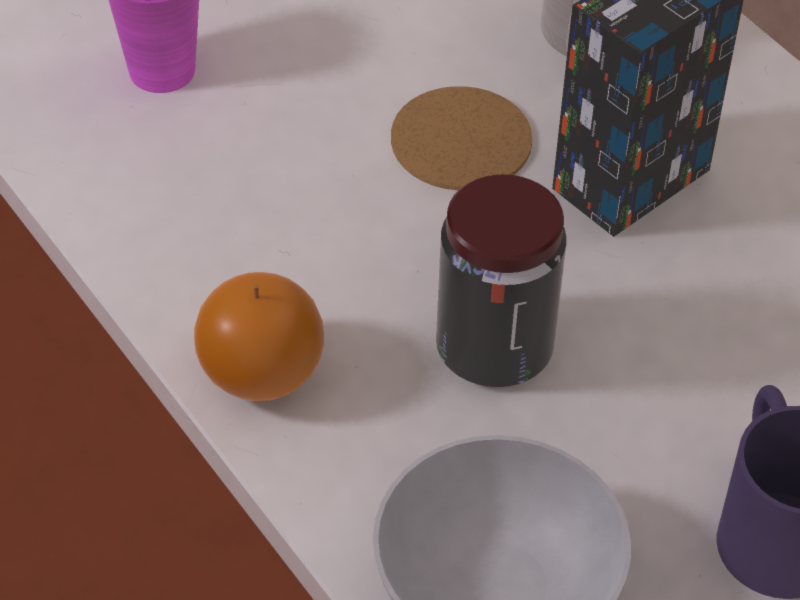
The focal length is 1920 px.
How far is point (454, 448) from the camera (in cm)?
111.4
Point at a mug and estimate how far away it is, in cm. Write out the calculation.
Position in the image: (754, 516)
Edge pixels: (758, 392), (758, 592)
Apparent size = 592 - 392 = 200 px
Physical size ≈ 11.7 cm
Distance = focal length × physical size / apparent size = 1920 × 11.7 / 200 = 112.3 cm
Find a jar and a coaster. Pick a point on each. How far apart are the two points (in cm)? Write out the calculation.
Jar: at (500, 280), depth ≈ 112.2 cm
Coaster: at (460, 136), depth ≈ 134.2 cm
Difference in the image plane ≈ 10.4 cm
Depth difference = 134.2 - 112.2 = 22.0 cm
Distance = √(difference in the image plane² + depth difference²) = √(10.4² + 22.0²) = 24.3 cm
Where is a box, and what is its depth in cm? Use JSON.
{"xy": [641, 102], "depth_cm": 119.9}
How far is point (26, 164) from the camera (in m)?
1.323
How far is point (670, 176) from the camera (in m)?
1.291
